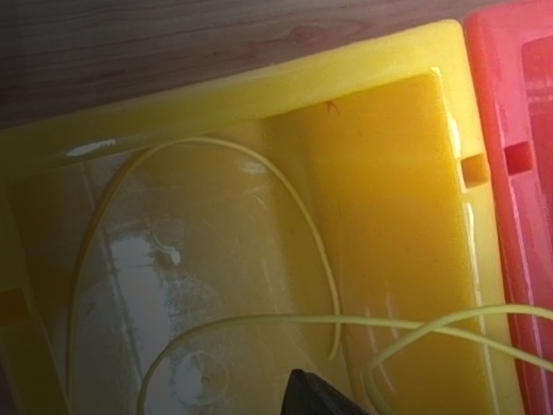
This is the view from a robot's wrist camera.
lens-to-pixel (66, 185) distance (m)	0.232
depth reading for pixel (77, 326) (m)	0.237
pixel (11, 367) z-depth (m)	0.156
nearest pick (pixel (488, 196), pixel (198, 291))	pixel (488, 196)
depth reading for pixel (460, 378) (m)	0.213
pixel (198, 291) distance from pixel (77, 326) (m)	0.040
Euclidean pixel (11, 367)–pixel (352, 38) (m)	0.163
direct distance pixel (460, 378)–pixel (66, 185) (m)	0.122
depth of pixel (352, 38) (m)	0.270
